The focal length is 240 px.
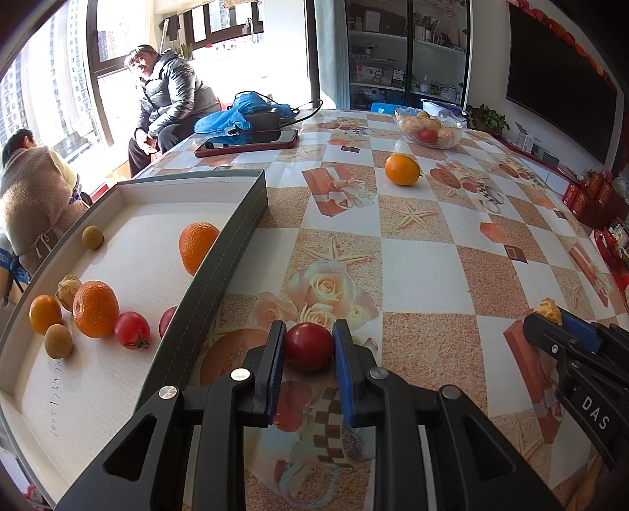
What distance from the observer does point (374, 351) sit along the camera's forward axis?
0.391ft

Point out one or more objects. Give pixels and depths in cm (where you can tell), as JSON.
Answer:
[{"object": "patterned tablecloth", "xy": [417, 252], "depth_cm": 16.6}, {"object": "red tomato", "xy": [309, 346], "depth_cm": 10.3}, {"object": "tray", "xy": [220, 252], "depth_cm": 13.6}, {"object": "small orange", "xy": [45, 315]}]

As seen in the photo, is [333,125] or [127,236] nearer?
[127,236]

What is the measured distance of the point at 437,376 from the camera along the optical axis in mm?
106

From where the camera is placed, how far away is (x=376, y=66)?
124.1 cm

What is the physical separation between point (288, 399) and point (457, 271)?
0.461 feet

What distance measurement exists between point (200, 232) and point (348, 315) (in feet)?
0.332

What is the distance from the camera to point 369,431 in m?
0.091

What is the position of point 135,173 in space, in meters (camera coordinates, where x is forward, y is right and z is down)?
(1.162, -1.101, -0.603)

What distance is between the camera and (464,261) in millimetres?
158

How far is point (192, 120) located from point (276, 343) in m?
1.407

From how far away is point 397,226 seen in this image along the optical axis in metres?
0.187

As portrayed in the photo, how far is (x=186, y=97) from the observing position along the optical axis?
90.2cm

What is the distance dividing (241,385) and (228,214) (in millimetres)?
166

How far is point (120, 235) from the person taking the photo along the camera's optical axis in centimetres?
19.5

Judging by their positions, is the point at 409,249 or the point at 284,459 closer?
the point at 284,459

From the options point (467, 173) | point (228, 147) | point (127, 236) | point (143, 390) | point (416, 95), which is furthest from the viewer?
point (416, 95)

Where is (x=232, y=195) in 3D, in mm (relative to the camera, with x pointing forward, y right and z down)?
(212, -72, -68)
